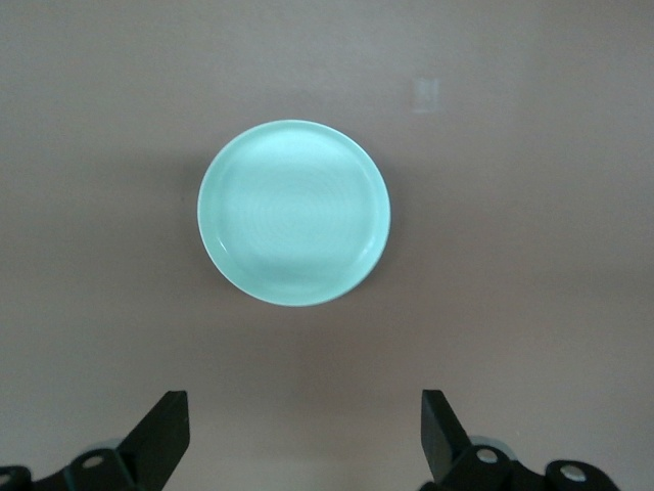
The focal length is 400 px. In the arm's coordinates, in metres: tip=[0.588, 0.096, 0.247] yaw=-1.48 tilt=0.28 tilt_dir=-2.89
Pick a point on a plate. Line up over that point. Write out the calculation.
Plate: pixel (293, 205)
Going straight down, the gripper lands at: (307, 223)
Error right in the picture ≈ -0.013 m
Error up in the picture ≈ 0.019 m
Picture right, in the arm's axes = (cos(yaw), sin(yaw)) = (cos(-1.48), sin(-1.48)) = (0.091, -0.996)
Picture up, in the arm's axes = (-sin(yaw), cos(yaw)) = (0.996, 0.091)
Move = error right · picture right + error up · picture up = -0.013 · (0.091, -0.996) + 0.019 · (0.996, 0.091) = (0.018, 0.015) m
Target = tip + move = (0.588, 0.096) + (0.018, 0.015) = (0.606, 0.111) m
Length of the move = √(0.018² + 0.015²) = 0.023 m
Lined up before the move (within 0.02 m)? 0.023 ≥ 0.02, so no
